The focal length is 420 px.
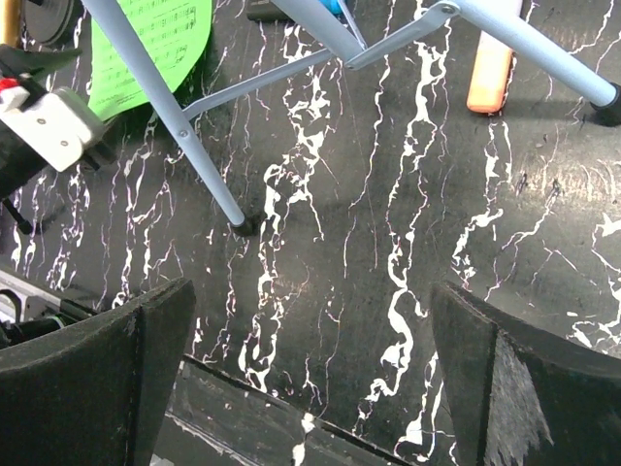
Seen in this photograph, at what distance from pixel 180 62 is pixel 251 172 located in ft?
0.543

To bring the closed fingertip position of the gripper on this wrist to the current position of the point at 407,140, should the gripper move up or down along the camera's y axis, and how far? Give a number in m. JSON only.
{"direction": "up", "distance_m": 0.094}

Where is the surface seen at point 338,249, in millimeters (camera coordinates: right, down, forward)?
(25, 15, 365)

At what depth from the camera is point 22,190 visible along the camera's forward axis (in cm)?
64.6

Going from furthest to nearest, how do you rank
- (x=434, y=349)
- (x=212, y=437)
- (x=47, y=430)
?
(x=212, y=437) > (x=434, y=349) > (x=47, y=430)

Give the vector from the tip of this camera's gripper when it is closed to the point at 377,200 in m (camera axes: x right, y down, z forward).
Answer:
(0.056, -0.046, 0.198)

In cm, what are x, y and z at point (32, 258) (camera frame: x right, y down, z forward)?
(-40.4, 3.8, 62.8)

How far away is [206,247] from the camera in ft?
1.466

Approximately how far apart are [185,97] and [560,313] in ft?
1.359

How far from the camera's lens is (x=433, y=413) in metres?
0.318

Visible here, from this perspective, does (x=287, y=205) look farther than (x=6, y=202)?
No

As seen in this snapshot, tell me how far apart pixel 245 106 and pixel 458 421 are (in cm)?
37.2

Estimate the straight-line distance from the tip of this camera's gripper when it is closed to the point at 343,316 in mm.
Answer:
220

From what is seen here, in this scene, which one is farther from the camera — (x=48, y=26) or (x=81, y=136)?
(x=48, y=26)

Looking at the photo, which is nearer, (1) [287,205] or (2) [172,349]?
(2) [172,349]

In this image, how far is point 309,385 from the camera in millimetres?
377

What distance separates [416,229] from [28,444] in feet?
0.957

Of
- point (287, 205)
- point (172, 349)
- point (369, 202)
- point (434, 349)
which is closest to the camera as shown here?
point (172, 349)

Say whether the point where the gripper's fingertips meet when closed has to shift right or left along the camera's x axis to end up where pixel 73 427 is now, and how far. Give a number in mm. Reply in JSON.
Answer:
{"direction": "left", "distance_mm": 46}

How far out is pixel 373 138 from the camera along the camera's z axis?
1.152 feet

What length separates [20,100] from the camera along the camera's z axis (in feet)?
1.006

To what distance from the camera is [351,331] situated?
0.357m

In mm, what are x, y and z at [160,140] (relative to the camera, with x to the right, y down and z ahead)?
(-170, -105, 488)

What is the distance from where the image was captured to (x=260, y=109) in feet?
1.356

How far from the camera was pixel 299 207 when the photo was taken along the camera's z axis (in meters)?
0.387

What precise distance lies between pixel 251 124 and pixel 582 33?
0.283 meters

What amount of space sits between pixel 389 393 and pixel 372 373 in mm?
21
